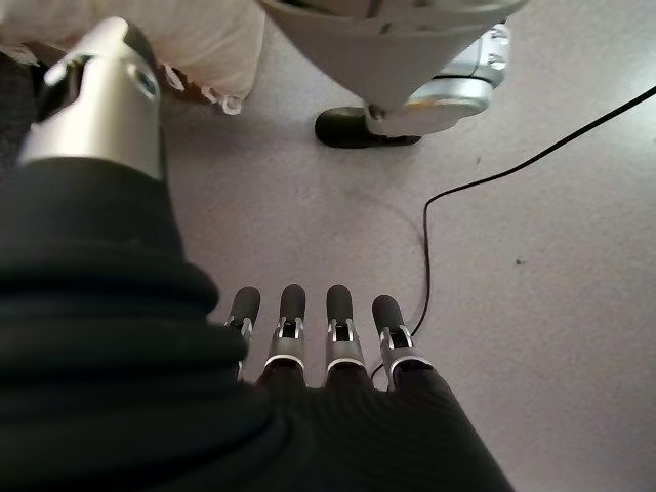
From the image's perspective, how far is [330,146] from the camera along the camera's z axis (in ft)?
1.888

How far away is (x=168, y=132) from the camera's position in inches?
23.18

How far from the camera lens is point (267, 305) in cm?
66.6

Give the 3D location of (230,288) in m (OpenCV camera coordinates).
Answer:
(-0.155, 0.126, 0.660)

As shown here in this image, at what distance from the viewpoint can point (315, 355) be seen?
686mm

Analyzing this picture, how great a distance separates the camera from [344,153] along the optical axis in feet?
1.893

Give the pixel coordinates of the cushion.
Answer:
[220,46]

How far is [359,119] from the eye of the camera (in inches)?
20.73

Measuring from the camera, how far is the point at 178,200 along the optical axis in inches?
24.26

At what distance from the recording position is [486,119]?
552 mm
